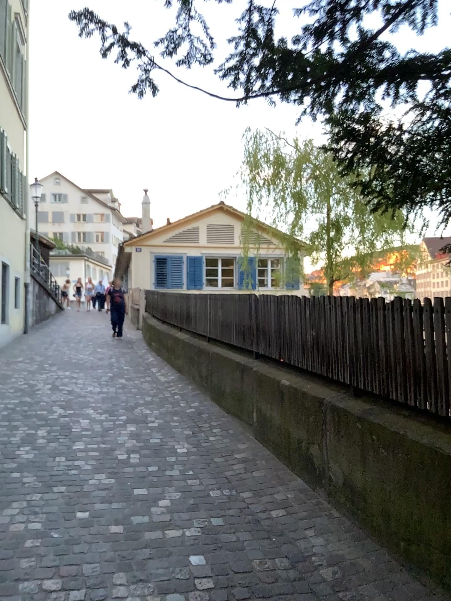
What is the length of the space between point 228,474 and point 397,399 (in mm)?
1545

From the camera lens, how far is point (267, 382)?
14.7 feet

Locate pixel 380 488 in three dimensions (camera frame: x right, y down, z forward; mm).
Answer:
(855, 1065, 2752)

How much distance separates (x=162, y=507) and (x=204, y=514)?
0.28m

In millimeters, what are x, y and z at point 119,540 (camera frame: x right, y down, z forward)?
(-578, 1360, 2775)

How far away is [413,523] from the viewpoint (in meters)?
2.47

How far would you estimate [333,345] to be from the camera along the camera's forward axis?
352 centimetres

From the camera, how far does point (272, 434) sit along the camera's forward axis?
4289 mm

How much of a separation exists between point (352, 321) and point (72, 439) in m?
2.68

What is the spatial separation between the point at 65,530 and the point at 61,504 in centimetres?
34

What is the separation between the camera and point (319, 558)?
267cm

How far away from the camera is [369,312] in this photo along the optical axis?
10.1 feet

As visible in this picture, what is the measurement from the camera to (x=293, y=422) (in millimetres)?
3883

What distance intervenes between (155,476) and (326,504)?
1.24m

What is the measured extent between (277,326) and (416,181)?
231cm

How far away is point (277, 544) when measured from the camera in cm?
280

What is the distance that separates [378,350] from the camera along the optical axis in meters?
2.98

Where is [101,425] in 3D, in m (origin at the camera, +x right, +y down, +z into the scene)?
(-1.19, 1.27, 4.85)
